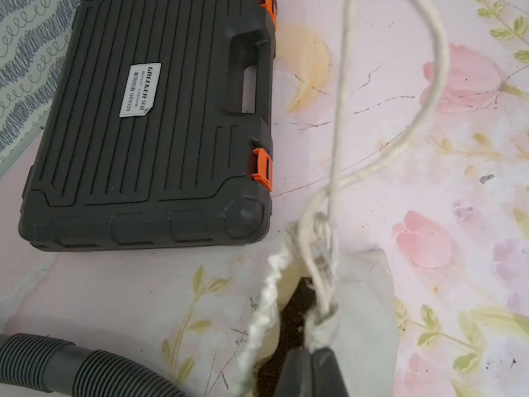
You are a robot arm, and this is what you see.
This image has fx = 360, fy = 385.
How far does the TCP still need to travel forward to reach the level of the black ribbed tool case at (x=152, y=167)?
~28.7 cm
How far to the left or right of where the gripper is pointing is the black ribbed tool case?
left by 17.2 cm
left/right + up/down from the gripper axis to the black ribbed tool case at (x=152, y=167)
left by 17.2 cm and down by 8.9 cm
